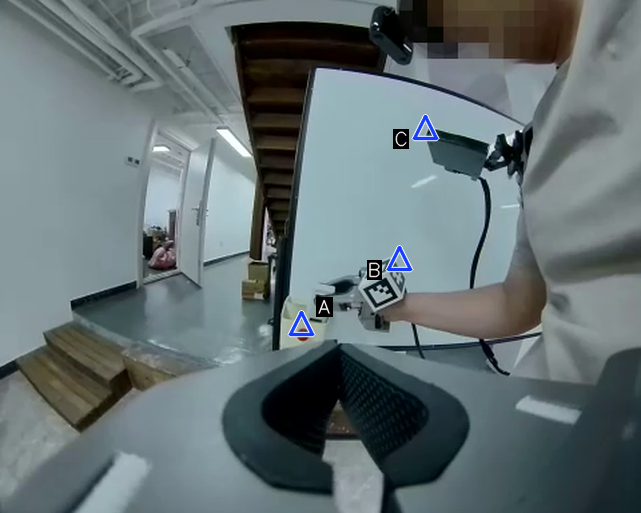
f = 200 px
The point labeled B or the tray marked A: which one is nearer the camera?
The tray marked A
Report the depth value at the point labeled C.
512 millimeters
